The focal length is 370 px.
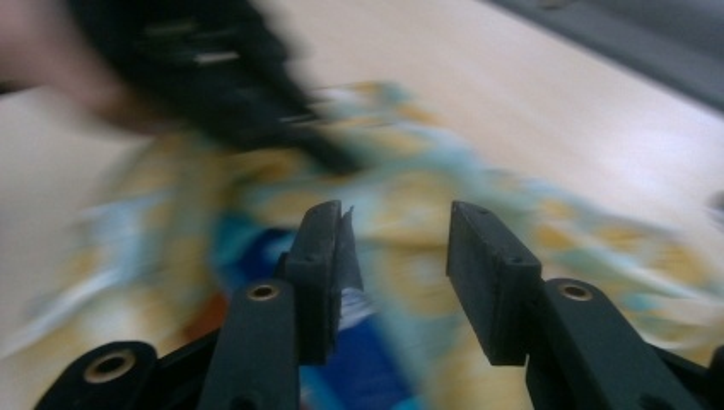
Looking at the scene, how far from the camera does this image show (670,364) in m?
0.060

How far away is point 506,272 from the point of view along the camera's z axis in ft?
0.235

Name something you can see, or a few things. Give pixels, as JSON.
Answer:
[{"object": "bag", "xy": [402, 197]}]

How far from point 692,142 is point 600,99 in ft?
0.249

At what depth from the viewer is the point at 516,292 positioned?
0.072m

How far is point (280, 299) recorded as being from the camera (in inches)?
2.51

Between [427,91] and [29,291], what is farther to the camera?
[427,91]

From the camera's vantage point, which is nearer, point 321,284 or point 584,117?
point 321,284

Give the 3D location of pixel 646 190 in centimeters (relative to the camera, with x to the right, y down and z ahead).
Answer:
(21.3, -1.1, 27.5)

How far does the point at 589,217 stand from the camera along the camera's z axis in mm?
266

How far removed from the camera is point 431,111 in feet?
1.097

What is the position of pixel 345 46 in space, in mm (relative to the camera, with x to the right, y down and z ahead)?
(-17, -169, 396)

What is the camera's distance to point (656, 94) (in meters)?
0.327

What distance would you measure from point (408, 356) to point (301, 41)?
35.1 cm

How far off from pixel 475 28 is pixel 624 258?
277 millimetres

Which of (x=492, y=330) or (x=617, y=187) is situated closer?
(x=492, y=330)

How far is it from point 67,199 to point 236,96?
0.237 m

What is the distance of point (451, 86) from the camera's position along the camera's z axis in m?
0.351
